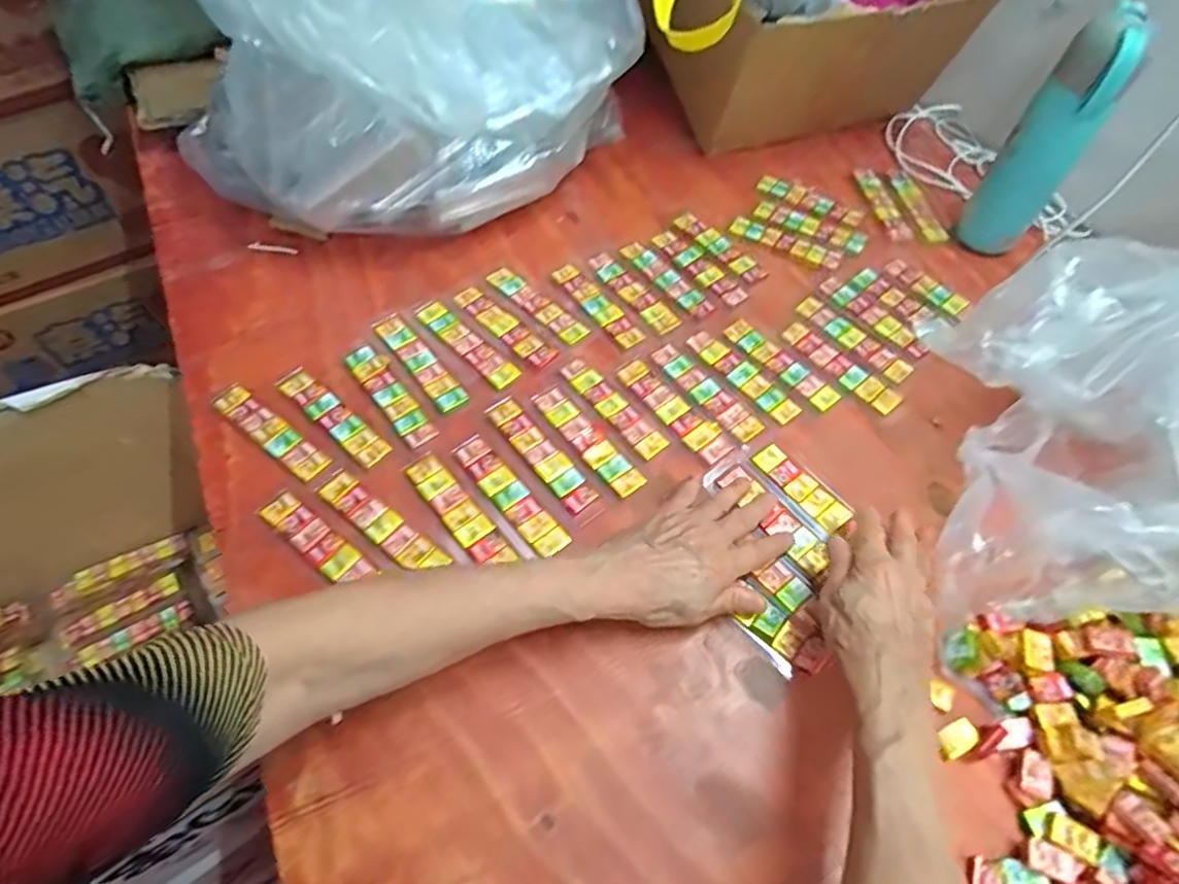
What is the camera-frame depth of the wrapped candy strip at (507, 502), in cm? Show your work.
Edge pixels: (462, 443), (559, 552)
Real size across the view ≈ 11.3 cm
Apparent size = √((559 - 462)² + (552 - 443)²) = 146 px
Focal length ≈ 630 px
Depth = focal length · real size / apparent size = 630 · 11.3 / 146 = 48.8 cm
